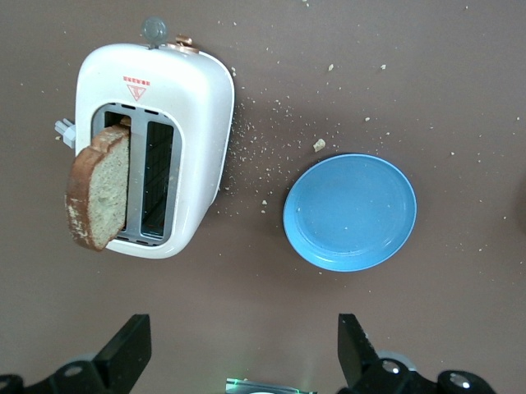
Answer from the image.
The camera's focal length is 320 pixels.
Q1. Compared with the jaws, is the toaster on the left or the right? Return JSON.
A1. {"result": "left"}

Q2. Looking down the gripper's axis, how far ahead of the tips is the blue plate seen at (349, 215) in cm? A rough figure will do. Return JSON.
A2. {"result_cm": 34}

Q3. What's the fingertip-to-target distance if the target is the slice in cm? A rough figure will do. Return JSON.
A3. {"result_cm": 19}

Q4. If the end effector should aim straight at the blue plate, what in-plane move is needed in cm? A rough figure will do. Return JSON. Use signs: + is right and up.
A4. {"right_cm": 14, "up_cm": 1}

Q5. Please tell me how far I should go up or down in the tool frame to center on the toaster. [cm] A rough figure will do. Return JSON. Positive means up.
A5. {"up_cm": 15}

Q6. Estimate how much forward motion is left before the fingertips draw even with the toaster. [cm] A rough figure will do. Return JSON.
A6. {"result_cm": 13}

